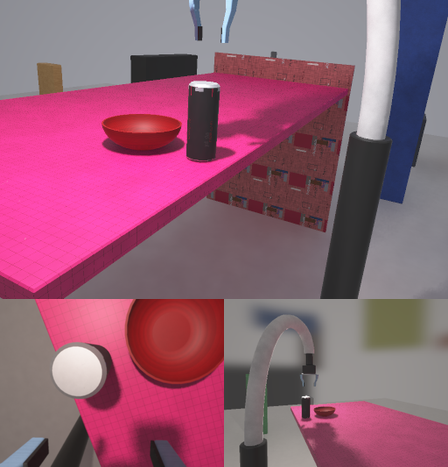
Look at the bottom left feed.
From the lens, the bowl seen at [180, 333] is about 27.4 centimeters away.
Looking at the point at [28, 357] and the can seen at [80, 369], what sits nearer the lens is the can seen at [80, 369].
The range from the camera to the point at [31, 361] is 110.5 centimeters.
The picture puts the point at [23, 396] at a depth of 115.1 centimeters.
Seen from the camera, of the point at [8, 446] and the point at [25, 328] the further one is the point at [8, 446].
